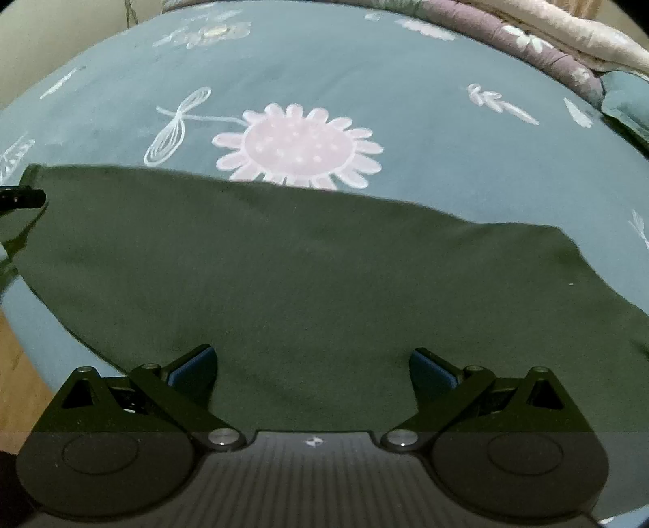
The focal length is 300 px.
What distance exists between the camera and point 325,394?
13.8 centimetres

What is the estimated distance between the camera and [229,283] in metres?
0.166

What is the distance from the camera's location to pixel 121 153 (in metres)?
0.240

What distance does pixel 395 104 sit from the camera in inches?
11.13

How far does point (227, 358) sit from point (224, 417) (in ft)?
0.100

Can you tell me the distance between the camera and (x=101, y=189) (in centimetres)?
20.9

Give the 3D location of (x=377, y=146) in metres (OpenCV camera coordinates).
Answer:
(0.054, -0.115, 0.241)

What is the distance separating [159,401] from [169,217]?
0.505 feet

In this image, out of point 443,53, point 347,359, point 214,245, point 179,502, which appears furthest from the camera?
point 443,53

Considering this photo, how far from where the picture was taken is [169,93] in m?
0.299

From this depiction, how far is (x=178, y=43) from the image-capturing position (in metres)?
0.425

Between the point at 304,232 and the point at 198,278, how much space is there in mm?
68

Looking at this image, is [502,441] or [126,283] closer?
[502,441]

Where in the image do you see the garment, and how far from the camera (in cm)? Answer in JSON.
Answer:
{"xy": [304, 264], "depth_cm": 17.1}

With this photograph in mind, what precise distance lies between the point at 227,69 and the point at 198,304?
0.346m

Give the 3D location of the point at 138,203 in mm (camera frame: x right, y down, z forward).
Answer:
(-135, -58, 198)

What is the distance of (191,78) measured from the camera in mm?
317

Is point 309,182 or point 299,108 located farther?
point 299,108
